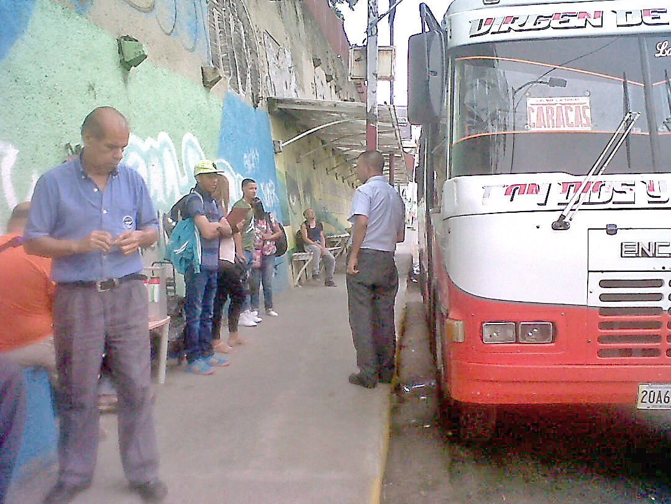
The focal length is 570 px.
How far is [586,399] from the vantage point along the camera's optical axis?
3102 mm

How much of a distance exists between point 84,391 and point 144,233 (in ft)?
2.50

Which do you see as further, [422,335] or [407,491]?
[422,335]

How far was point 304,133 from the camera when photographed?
10188 mm

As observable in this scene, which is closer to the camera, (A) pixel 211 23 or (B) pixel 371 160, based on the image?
(B) pixel 371 160

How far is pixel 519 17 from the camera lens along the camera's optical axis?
11.3 ft

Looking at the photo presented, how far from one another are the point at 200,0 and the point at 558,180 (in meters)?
5.38

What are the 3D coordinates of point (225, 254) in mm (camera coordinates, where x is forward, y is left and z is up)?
(5156, 998, -25)

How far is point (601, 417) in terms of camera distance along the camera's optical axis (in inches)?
173

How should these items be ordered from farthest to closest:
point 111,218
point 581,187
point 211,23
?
point 211,23 → point 581,187 → point 111,218

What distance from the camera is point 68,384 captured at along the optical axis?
257 centimetres

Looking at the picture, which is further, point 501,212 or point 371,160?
point 371,160

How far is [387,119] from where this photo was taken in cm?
968

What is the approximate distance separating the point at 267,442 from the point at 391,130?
26.8 feet

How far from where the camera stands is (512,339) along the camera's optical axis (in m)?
3.10

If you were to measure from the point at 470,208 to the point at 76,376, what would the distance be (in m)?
2.16

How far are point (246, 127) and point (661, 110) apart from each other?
6.14 meters

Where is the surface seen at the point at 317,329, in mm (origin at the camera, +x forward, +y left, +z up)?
(6922, 215, -940)

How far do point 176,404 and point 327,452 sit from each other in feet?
4.49

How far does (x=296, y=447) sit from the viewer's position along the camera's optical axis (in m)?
3.41

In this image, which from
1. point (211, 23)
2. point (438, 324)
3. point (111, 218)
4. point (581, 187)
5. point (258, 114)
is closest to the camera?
point (111, 218)

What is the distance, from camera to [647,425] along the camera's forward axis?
13.7 ft

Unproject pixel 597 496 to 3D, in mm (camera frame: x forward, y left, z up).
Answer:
(3139, -1446, -1347)
